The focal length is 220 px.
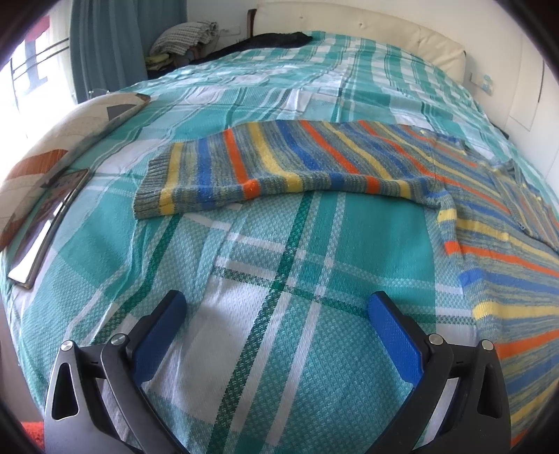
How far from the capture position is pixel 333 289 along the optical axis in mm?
105

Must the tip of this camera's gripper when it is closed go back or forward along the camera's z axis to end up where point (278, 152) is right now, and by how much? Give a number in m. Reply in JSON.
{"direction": "forward", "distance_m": 0.047}

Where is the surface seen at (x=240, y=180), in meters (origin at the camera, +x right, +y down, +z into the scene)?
(-0.025, -0.036, 0.147)

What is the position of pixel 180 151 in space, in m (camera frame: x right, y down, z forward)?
(-0.089, -0.075, 0.177)

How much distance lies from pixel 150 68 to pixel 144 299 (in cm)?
204.1

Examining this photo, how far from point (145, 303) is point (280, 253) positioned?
0.261 feet

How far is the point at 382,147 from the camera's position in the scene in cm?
18.5

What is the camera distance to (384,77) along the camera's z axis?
0.72 m

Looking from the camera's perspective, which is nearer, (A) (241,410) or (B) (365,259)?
(A) (241,410)

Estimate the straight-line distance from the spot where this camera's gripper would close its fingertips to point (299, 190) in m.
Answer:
0.07

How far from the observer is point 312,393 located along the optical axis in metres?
0.07

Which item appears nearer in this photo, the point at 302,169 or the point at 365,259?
the point at 365,259

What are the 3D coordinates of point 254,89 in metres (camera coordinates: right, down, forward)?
(-0.031, -0.213, 0.272)

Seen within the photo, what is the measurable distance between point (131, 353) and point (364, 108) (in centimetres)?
36.4

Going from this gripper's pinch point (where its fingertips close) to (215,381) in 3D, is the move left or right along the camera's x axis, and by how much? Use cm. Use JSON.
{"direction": "left", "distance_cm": 2.6}

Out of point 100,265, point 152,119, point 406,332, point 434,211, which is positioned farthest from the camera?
point 152,119

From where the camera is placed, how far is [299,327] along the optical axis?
0.09m

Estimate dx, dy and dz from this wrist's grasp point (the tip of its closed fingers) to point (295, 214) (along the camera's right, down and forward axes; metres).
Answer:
(0.012, -0.045, 0.001)

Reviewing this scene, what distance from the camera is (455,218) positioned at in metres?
0.12

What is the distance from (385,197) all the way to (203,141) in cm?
17.4

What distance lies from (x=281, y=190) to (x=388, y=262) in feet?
0.27

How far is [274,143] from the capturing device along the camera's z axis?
0.19m

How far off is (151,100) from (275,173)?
1.239ft

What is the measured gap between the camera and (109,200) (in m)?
0.14

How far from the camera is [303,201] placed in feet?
0.45

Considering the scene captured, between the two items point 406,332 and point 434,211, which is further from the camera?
point 434,211

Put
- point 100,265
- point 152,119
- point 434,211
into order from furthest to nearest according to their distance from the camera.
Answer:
point 152,119 > point 434,211 > point 100,265
